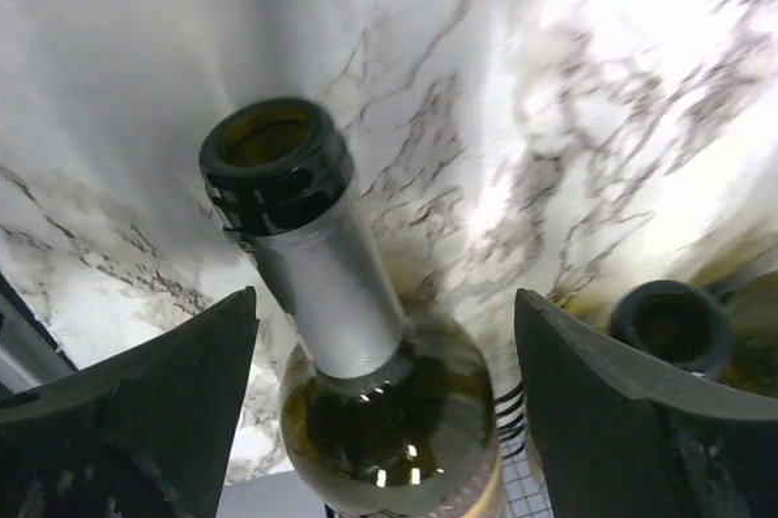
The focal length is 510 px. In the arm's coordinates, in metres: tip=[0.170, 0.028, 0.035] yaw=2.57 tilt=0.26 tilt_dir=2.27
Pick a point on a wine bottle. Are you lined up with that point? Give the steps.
Wine bottle: pixel (389, 406)
Spot straight below the gripper: (386, 300)
Error right in the image ≈ -0.005 m
Error up in the image ≈ -0.009 m
Image right, in the arm's axes = (cos(yaw), sin(yaw)) = (cos(2.57), sin(2.57)) = (-0.841, 0.541)
Image up, in the arm's axes = (-sin(yaw), cos(yaw)) = (-0.541, -0.841)
Move = error right * image right + error up * image up = -0.005 * (-0.841, 0.541) + (-0.009) * (-0.541, -0.841) = (0.009, 0.005) m
Target = tip + move = (0.170, 0.028) + (0.009, 0.005) = (0.179, 0.033) m
Distance to move = sqrt(0.009^2 + 0.005^2) = 0.010 m
Lined up (within 0.02 m)? 0.010 < 0.02, so yes
